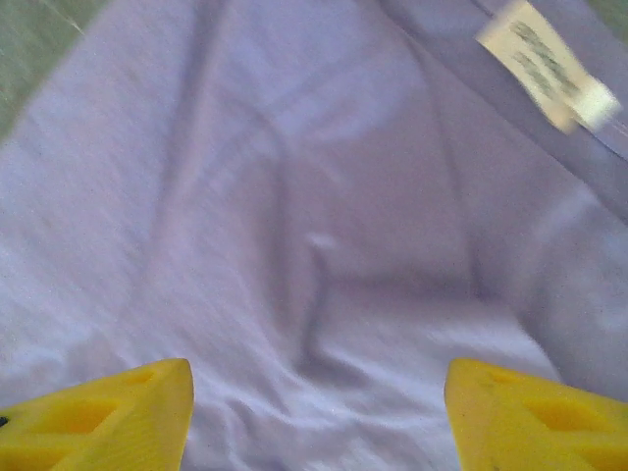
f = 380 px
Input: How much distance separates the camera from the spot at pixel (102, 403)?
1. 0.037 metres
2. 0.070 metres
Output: 2.
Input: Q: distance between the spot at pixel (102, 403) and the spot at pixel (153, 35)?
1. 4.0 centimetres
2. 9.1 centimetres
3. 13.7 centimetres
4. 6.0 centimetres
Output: 3.
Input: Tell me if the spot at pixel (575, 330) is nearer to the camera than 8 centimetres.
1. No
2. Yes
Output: 1.
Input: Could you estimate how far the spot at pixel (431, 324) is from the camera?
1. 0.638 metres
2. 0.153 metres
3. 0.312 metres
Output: 2.
